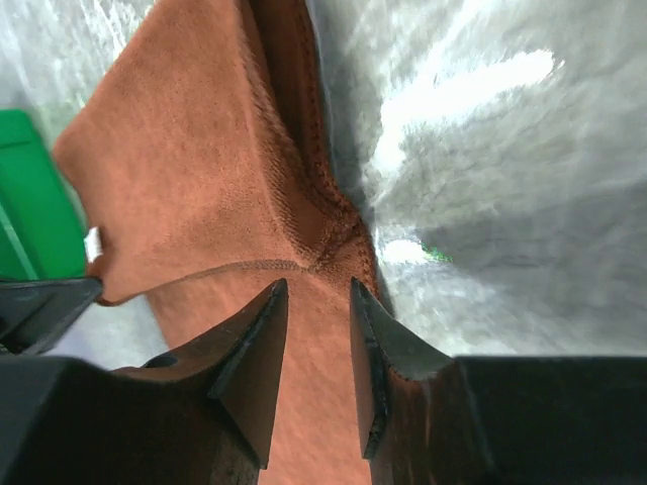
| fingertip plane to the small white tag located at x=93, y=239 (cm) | 12.5 |
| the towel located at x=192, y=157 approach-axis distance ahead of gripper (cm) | 9.5 |
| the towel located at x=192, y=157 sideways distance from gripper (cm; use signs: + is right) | -7.3 |
